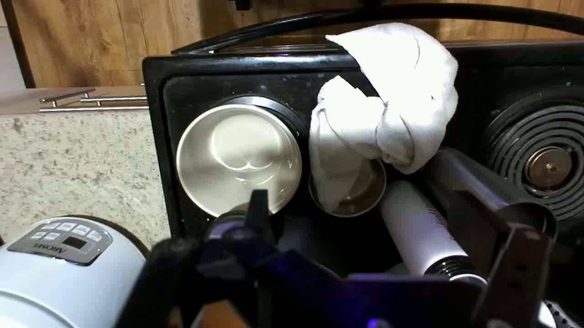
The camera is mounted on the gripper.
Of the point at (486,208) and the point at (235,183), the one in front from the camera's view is the point at (486,208).
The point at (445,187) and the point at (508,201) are 9.0 cm apart.
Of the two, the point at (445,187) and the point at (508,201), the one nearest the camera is the point at (508,201).
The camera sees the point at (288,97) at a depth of 46.8 cm.
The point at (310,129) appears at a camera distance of 45.6 cm.
